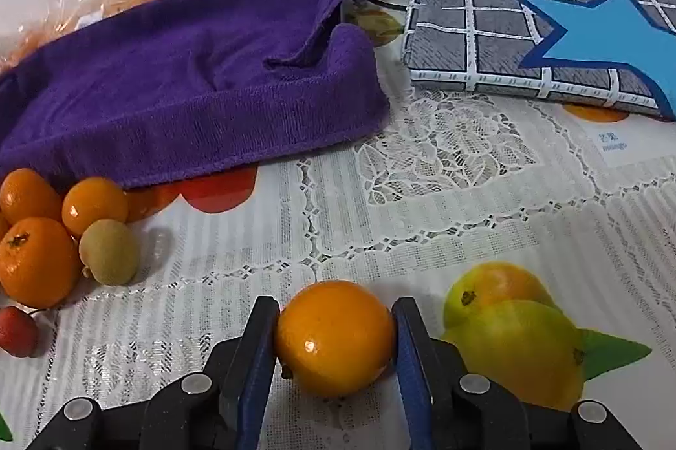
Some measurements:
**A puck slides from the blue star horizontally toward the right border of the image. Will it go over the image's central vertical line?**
No

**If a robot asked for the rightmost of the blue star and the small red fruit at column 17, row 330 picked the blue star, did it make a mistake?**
No

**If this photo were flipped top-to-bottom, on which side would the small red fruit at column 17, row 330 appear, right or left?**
Left

